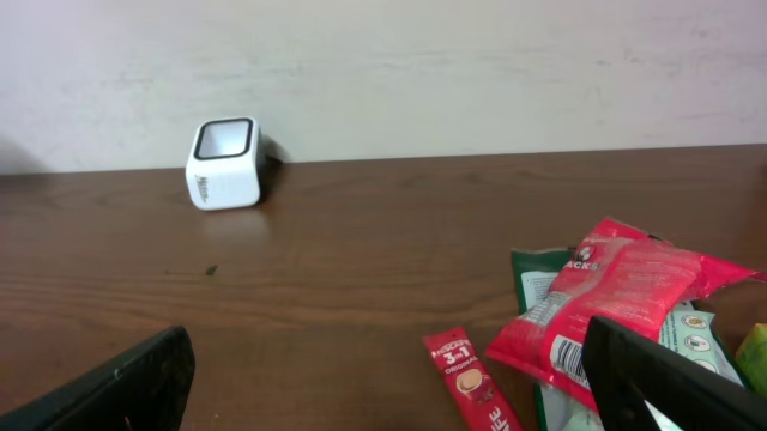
How far do I need to slide sideways to line up with the red snack bag at pixel <453, 347>?
[A] left: 54 mm [B] right: 54 mm
B
how far to the green packet at pixel <536, 265> from the fingertips
[A] 313 mm [B] 163 mm [C] 599 mm [D] 1148 mm
A
What's the along-axis gap between the gripper tips and the red snack bag at pixel <453, 347>?
[A] 271 mm [B] 149 mm [C] 82 mm
B
Sideways adjustment for the white barcode label at pixel <566, 347>?
[A] left: 111 mm [B] right: 111 mm
B
Robot, how far forward along the approach axis is the white barcode label at pixel <566, 347> from your fingertips?
[A] 106 mm [B] 160 mm
A
